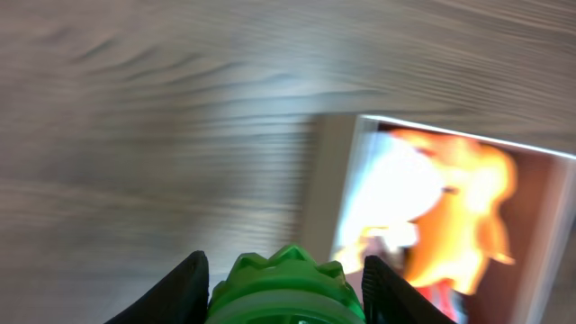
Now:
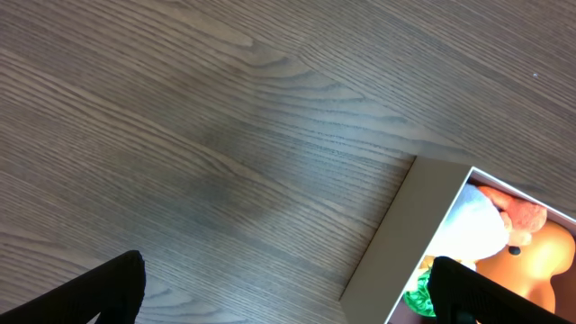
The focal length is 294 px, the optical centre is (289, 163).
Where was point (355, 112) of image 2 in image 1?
[227, 83]
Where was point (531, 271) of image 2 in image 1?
[474, 206]
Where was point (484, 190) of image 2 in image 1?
[399, 134]
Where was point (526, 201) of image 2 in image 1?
[444, 132]
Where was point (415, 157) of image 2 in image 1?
[319, 116]
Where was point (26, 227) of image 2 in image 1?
out of view
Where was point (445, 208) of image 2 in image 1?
[349, 175]
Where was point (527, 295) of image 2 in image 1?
[473, 234]
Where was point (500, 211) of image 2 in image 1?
[424, 152]
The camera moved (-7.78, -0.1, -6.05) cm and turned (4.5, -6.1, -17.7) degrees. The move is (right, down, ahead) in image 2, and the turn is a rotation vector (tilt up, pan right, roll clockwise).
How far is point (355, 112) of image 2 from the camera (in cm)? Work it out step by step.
Match in image 1: (227, 83)
Lens distortion: small
Corrected for the turn = (227, 83) rotated by (-4.5, 6.1, 17.7) degrees = (282, 98)
Disparity in x = 282 - 355 = -73 px
Pixels from centre = 282 - 289 = -7 px
Depth = (focal length * move right - pixels from centre * move ahead) / disparity = (294 * (-7.78) - (-7) * (-6.05)) / (-73) = (-2287.32 - 42.35) / (-73) = -2329.67 / (-73) = 31.9 cm
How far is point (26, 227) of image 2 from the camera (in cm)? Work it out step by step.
Match in image 1: out of view, so can't triangulate
Depth by eye ~ 30.4 cm
